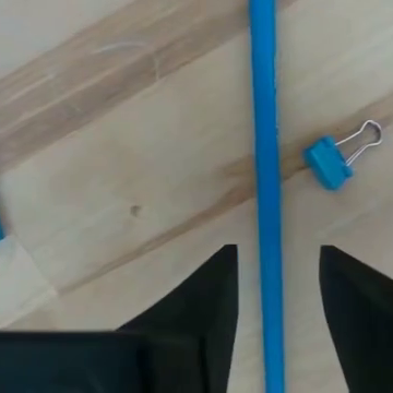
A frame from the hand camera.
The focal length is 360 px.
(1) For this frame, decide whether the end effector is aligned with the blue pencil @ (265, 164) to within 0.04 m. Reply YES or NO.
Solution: YES
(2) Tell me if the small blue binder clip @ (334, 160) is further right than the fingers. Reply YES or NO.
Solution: YES
